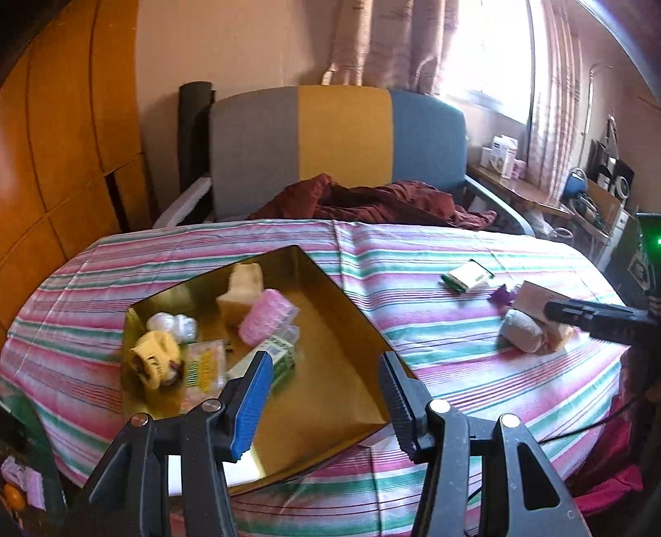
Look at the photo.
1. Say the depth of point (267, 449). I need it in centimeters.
It's 19.4 cm away.
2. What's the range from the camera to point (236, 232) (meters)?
Looks like 0.520 m.
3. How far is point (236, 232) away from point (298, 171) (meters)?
approx 0.555 m
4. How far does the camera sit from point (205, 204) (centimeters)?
100.0 cm from the camera.
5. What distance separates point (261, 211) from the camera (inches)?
Looks like 25.8 in.
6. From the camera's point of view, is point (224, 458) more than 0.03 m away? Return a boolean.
true
